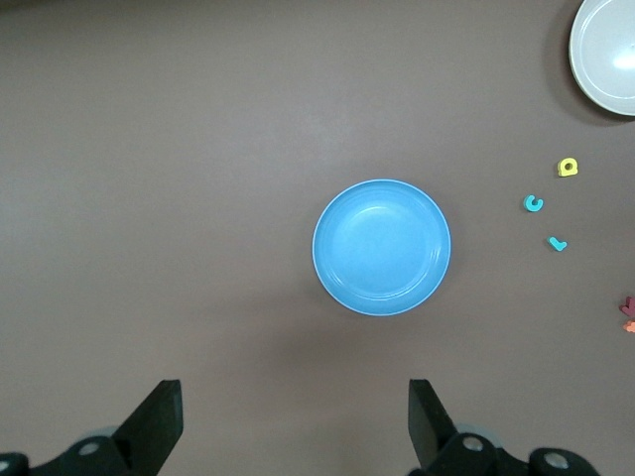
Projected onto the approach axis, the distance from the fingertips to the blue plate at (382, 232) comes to 16 in.
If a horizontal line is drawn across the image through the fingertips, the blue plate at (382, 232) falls above it.
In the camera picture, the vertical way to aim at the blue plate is up.
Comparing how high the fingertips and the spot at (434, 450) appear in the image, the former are higher.
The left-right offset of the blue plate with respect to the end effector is 4 in to the right.
